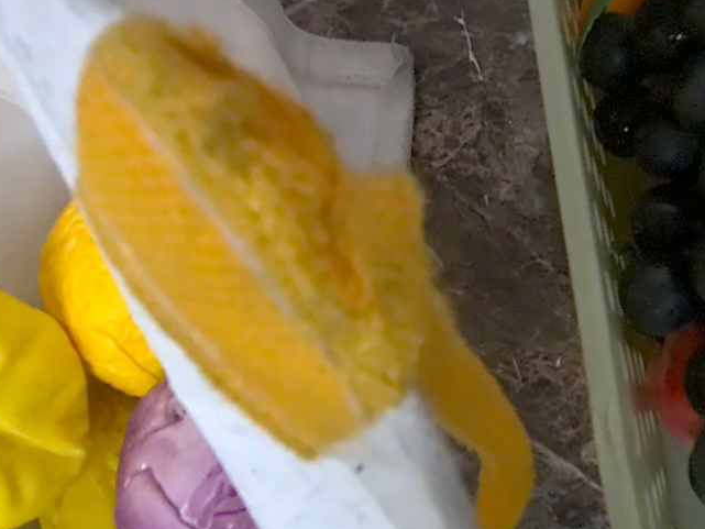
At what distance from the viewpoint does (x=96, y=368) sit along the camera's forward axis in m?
0.22

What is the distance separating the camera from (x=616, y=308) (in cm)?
16.3

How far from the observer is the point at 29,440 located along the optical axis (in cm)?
20.7

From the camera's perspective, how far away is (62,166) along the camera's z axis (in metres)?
0.08

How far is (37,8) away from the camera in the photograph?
0.254 feet

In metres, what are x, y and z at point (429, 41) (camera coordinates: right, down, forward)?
(0.029, -0.074, 0.261)

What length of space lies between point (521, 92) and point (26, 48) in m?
0.19

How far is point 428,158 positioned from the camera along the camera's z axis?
25.5 cm

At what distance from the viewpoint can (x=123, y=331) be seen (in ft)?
0.69

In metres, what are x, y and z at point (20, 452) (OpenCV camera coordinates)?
(-0.083, 0.045, 0.208)

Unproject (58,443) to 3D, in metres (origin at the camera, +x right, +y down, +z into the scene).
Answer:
(-0.075, 0.044, 0.212)

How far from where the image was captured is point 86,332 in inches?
8.59

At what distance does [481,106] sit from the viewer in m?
0.25
